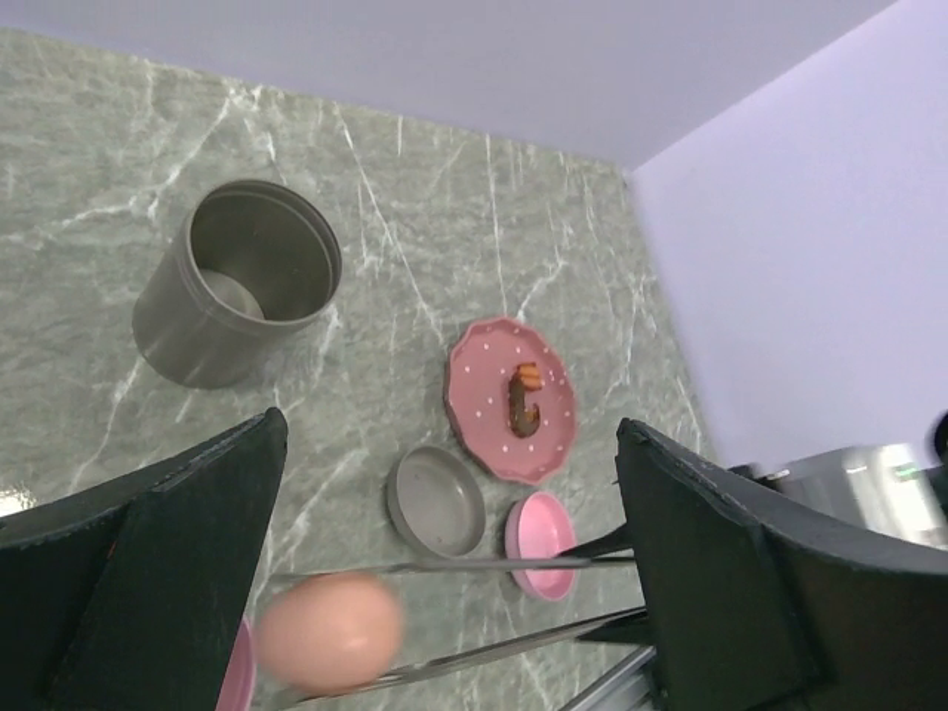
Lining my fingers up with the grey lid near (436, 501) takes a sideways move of 3.2 centimetres to the left.
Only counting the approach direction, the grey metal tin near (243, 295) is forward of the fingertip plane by 28.5 centimetres.
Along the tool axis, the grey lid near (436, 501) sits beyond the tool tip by 17.8 centimetres.
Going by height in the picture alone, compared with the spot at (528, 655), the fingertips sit higher.
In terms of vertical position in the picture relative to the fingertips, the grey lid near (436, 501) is further down.
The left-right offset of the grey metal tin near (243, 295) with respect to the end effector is 20.0 centimetres to the left.
